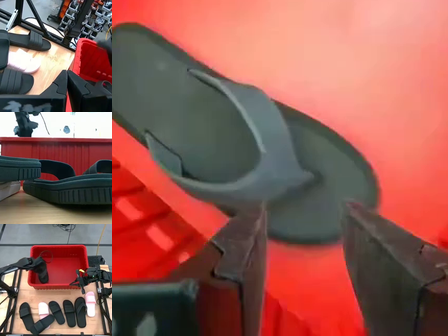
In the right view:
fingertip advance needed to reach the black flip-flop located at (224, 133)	17.6 cm.
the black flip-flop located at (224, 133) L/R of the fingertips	Left.
